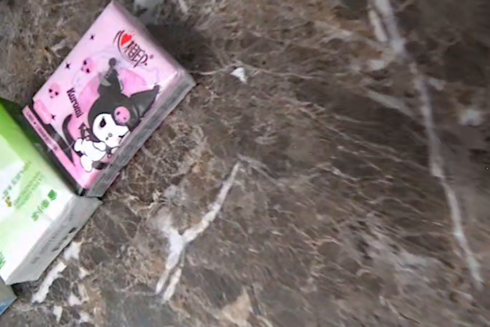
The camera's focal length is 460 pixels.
Is a right pan the correct fix for the half-hidden pink pack seen at (116, 86) being off-centre? -> no
A card covers exactly one half of the image, right or left. Which half must it be if the half-hidden pink pack seen at (116, 86) is showing? -> right
